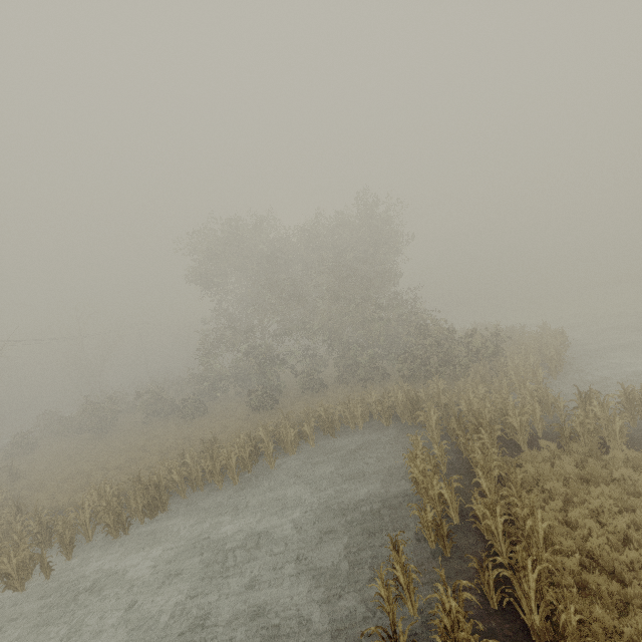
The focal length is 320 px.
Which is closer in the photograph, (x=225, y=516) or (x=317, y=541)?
(x=317, y=541)

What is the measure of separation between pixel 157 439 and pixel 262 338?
12.3 metres

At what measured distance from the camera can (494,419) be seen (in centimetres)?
1363

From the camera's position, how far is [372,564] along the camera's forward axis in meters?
8.87

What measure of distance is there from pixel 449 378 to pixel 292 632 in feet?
58.4

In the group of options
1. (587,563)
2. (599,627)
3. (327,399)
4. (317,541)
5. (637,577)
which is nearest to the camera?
(599,627)

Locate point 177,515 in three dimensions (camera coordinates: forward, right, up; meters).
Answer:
(13.86, -6.22, -8.38)

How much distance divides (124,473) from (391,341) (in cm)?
2105

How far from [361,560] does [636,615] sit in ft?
19.1

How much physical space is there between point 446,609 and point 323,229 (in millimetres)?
26463

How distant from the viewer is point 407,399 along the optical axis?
56.0 ft

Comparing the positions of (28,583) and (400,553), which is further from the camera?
(28,583)

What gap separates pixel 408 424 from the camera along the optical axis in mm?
17297

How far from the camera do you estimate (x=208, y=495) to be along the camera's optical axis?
49.1ft

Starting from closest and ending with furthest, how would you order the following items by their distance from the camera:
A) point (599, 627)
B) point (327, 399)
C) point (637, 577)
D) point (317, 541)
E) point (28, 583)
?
point (599, 627), point (637, 577), point (317, 541), point (28, 583), point (327, 399)

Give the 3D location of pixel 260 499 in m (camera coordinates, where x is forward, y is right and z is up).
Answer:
(13.60, -2.57, -7.54)

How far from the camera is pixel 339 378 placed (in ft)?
88.9

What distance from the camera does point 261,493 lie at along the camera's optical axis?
46.1 ft

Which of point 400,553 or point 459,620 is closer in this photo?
point 459,620

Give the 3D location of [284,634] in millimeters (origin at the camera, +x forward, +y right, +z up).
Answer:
(7520, -858, -7343)

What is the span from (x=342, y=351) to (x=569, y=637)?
2362 cm
